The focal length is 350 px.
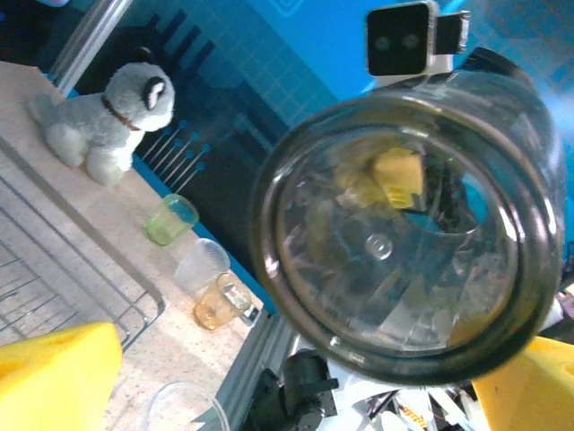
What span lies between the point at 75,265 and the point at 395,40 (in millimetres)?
480

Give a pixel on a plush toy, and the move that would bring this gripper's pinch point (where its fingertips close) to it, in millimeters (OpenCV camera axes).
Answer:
(108, 121), offset (-301, -191, 491)

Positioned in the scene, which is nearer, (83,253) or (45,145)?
(83,253)

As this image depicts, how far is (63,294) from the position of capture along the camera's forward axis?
1.431ft

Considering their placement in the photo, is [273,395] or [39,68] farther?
[39,68]

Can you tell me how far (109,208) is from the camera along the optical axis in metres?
0.609

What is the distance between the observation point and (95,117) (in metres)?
0.579

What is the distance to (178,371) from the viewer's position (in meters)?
0.486

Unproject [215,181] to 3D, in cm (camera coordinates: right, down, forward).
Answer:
(-16.2, -7.5, 79.3)

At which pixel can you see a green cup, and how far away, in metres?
(170, 221), 0.623 metres

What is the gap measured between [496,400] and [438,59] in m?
0.206

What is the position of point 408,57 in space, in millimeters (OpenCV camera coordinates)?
(79, -102, 226)

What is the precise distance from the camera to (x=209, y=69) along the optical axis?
0.736 m

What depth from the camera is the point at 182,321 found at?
0.556 meters

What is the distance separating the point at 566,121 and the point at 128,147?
31.15 inches

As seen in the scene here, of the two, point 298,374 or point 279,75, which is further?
point 279,75

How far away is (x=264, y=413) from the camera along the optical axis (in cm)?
49.6

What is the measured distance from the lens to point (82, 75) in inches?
31.38

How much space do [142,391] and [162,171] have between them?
1.676 ft
